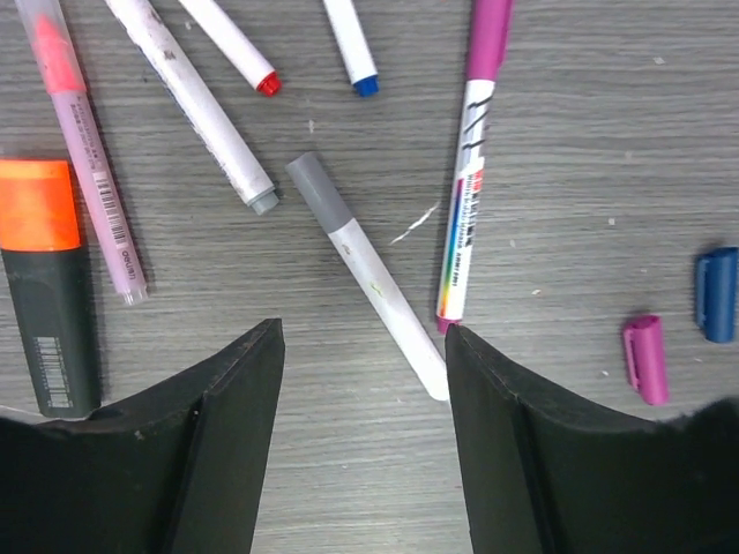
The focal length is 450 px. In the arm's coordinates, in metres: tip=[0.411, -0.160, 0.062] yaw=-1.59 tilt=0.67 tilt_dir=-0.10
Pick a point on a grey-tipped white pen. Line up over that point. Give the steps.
Grey-tipped white pen: at (352, 245)
Spot straight below the gripper: (357, 297)
Error right in the picture: about -0.002 m
Error up in the picture: about 0.023 m
Picture right, in the arm's axes = (cos(yaw), sin(yaw)) = (cos(-1.59), sin(-1.59)) = (-0.019, -1.000)
Picture up, in the arm's axes = (-sin(yaw), cos(yaw)) = (1.000, -0.019)
Move = error right * picture right + error up * picture up = -0.002 * (-0.019, -1.000) + 0.023 * (1.000, -0.019) = (0.023, 0.002) m
Target = tip + move = (0.411, -0.160) + (0.023, 0.002) = (0.434, -0.158) m
Length of the move = sqrt(0.023^2 + 0.002^2) = 0.023 m
Lined up already (within 0.02 m)? 0.023 >= 0.02, so no
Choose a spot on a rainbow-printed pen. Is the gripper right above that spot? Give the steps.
Rainbow-printed pen: at (491, 16)
Spot straight below the gripper: (357, 297)
Error right in the picture: about 0.046 m
Error up in the picture: about 0.106 m
Picture right, in the arm's axes = (cos(yaw), sin(yaw)) = (cos(-1.59), sin(-1.59)) = (-0.019, -1.000)
Picture up, in the arm's axes = (-sin(yaw), cos(yaw)) = (1.000, -0.019)
Move = error right * picture right + error up * picture up = 0.046 * (-0.019, -1.000) + 0.106 * (1.000, -0.019) = (0.105, -0.048) m
Target = tip + move = (0.411, -0.160) + (0.105, -0.048) = (0.516, -0.208) m
Length of the move = sqrt(0.105^2 + (-0.048)^2) = 0.115 m
Lined up (within 0.02 m)? 0.115 >= 0.02, so no
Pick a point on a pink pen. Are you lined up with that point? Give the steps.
Pink pen: at (75, 129)
Spot straight below the gripper: (357, 297)
Error right in the picture: about -0.101 m
Error up in the picture: about 0.065 m
Picture right, in the arm's axes = (cos(yaw), sin(yaw)) = (cos(-1.59), sin(-1.59)) = (-0.019, -1.000)
Picture up, in the arm's axes = (-sin(yaw), cos(yaw)) = (1.000, -0.019)
Move = error right * picture right + error up * picture up = -0.101 * (-0.019, -1.000) + 0.065 * (1.000, -0.019) = (0.067, 0.100) m
Target = tip + move = (0.411, -0.160) + (0.067, 0.100) = (0.478, -0.060) m
Length of the move = sqrt(0.067^2 + 0.100^2) = 0.120 m
Lined up (within 0.02 m)? 0.120 >= 0.02, so no
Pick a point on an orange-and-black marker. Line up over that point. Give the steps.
Orange-and-black marker: at (44, 256)
Spot straight below the gripper: (357, 297)
Error right in the picture: about -0.116 m
Error up in the picture: about 0.020 m
Picture right, in the arm's axes = (cos(yaw), sin(yaw)) = (cos(-1.59), sin(-1.59)) = (-0.019, -1.000)
Picture up, in the arm's axes = (-sin(yaw), cos(yaw)) = (1.000, -0.019)
Move = error right * picture right + error up * picture up = -0.116 * (-0.019, -1.000) + 0.020 * (1.000, -0.019) = (0.022, 0.116) m
Target = tip + move = (0.411, -0.160) + (0.022, 0.116) = (0.433, -0.044) m
Length of the move = sqrt(0.022^2 + 0.116^2) = 0.118 m
Lined up already (within 0.02 m)? 0.118 >= 0.02, so no
